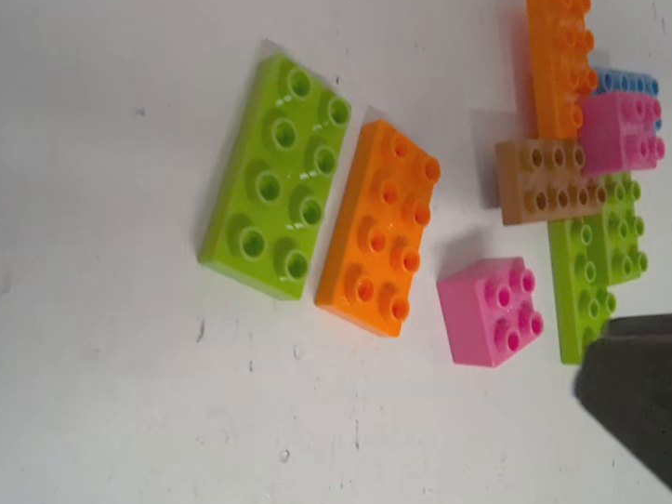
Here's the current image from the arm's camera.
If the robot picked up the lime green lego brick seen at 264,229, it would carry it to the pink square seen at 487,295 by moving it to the right in the frame.
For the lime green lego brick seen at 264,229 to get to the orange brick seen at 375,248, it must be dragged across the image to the right.
